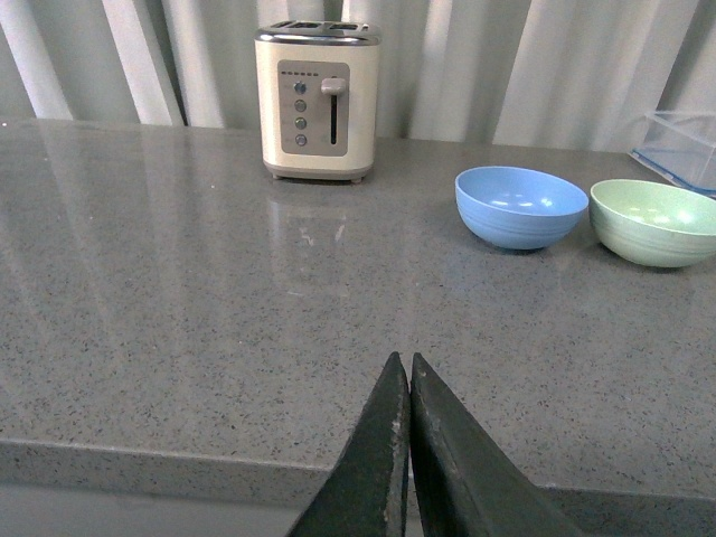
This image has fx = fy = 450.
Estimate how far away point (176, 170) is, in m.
0.638
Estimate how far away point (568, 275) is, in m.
0.423
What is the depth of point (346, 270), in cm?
41.7
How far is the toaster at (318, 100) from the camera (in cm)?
54.7
